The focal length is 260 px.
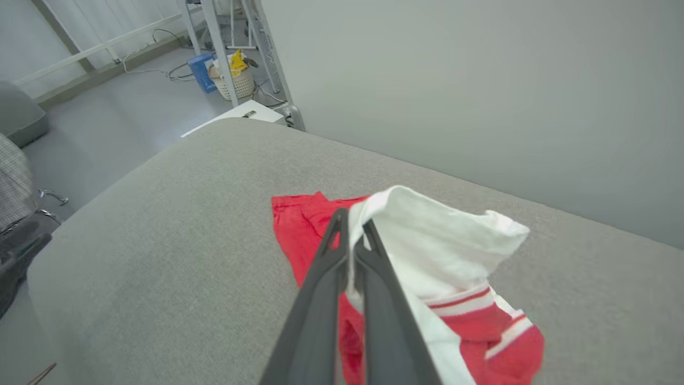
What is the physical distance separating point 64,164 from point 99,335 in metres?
1.83

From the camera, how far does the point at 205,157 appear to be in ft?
1.73

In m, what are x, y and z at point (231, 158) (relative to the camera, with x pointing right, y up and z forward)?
(-0.212, 0.064, 0.506)

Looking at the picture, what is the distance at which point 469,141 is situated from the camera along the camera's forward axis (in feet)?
1.81

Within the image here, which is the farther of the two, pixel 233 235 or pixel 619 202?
pixel 619 202

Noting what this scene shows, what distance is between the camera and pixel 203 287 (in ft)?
1.07

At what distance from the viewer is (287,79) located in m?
0.80

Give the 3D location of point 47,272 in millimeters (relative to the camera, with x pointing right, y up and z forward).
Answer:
(-483, -135, 409)

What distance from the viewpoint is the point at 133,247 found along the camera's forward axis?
0.40m

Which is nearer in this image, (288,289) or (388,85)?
(288,289)

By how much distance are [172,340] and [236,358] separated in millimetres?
88

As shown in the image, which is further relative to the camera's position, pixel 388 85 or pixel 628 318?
pixel 388 85

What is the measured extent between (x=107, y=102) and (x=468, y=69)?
108.71 inches

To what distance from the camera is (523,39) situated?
0.38 metres

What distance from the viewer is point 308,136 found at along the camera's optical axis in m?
0.55

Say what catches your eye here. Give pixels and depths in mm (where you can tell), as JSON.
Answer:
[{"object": "red T-shirt", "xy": [300, 224], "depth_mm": 353}, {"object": "basket", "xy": [238, 86]}, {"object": "floor", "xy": [117, 117], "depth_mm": 1840}, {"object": "grey cushion", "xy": [160, 240], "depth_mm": 390}]

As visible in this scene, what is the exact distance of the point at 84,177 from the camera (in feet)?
4.44

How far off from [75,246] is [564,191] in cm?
88.5
